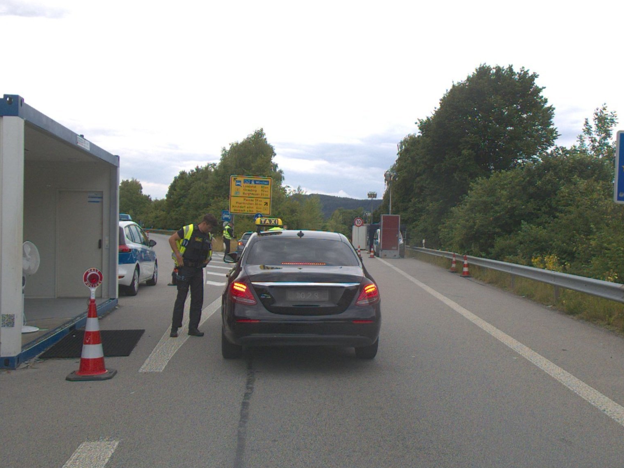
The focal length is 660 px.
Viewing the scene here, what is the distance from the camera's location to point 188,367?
7.23 meters

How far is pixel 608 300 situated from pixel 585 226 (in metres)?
9.53

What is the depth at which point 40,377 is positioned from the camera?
677 cm

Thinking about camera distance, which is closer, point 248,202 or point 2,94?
point 2,94

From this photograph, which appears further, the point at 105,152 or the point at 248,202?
the point at 248,202

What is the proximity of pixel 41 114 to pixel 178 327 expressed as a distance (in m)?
3.31

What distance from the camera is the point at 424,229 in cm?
4789

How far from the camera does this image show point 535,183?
24763mm

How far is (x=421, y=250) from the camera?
137ft

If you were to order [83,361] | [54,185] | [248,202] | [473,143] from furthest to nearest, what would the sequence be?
[248,202]
[473,143]
[54,185]
[83,361]

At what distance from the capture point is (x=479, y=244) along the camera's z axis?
84.0ft

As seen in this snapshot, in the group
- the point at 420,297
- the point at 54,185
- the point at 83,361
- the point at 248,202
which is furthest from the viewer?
the point at 248,202

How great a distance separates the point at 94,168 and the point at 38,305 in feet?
8.76

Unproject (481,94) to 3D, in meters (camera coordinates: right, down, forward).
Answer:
(10.91, -8.61, 42.17)

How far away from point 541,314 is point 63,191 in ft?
31.0

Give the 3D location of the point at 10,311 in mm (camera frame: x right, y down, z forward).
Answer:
(-3184, 783, 7079)

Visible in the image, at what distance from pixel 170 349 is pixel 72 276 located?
5.45 metres

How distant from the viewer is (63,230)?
12948mm

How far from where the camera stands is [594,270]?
1461cm

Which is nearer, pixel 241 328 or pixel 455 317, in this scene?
pixel 241 328

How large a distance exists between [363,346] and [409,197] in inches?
2182

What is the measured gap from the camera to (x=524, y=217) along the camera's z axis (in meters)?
25.1

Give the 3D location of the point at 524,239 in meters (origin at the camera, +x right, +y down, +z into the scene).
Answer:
(7.12, 0.19, 21.94)
